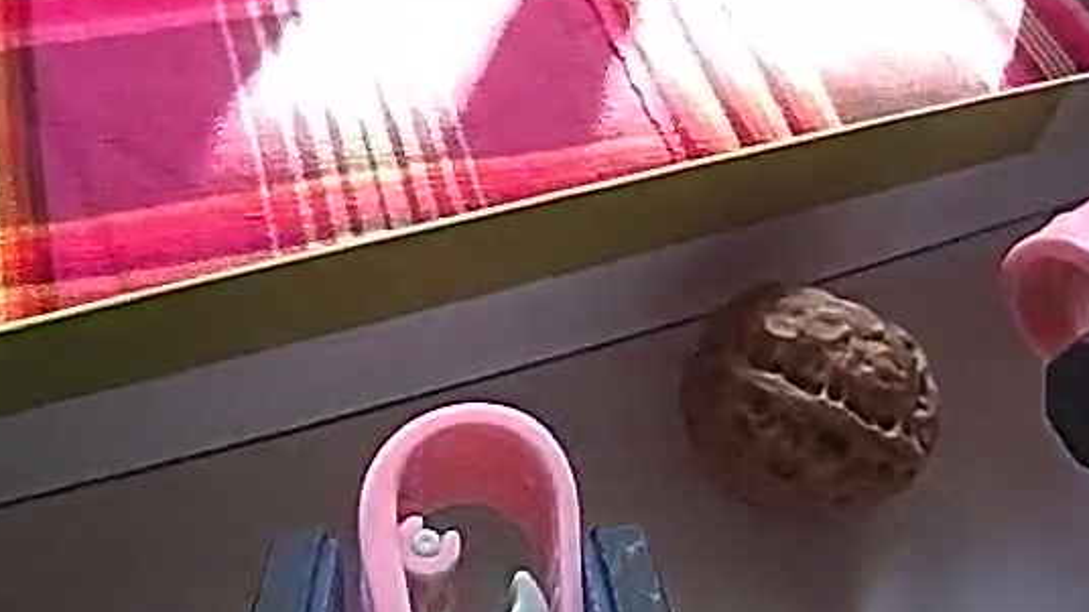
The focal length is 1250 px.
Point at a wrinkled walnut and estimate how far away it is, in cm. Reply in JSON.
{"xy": [811, 409], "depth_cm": 14.0}
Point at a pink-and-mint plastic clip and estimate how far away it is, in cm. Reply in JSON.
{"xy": [460, 456], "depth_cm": 12.1}
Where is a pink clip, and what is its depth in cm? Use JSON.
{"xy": [1069, 281], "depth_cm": 15.0}
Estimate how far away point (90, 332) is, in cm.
12.7
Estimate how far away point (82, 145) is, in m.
0.18
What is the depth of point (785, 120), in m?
0.20
